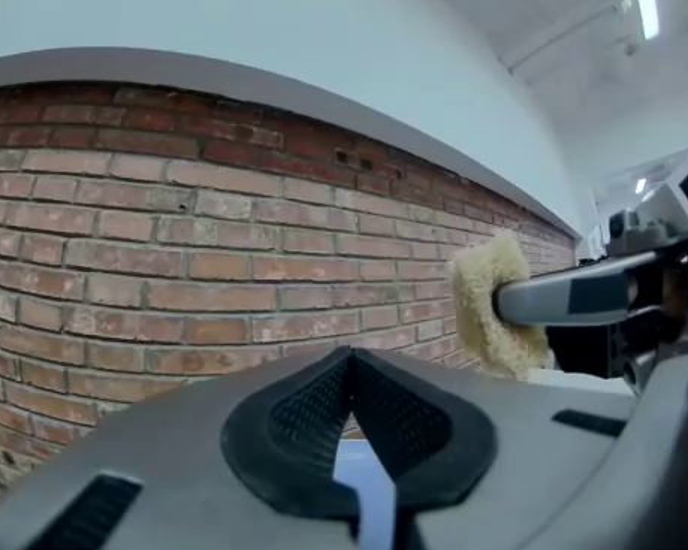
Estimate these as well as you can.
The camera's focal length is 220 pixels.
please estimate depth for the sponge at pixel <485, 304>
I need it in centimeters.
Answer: Looks like 12.7 centimeters.
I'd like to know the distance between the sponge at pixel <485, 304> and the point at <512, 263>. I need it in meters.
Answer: That's roughly 0.031 meters.
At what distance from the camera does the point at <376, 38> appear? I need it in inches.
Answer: I'd estimate 17.5 inches.
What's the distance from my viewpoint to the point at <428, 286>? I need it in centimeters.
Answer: Close to 65.7 centimeters.
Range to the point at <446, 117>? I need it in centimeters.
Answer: About 56.1 centimeters from the camera.
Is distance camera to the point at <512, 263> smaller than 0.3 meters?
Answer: yes
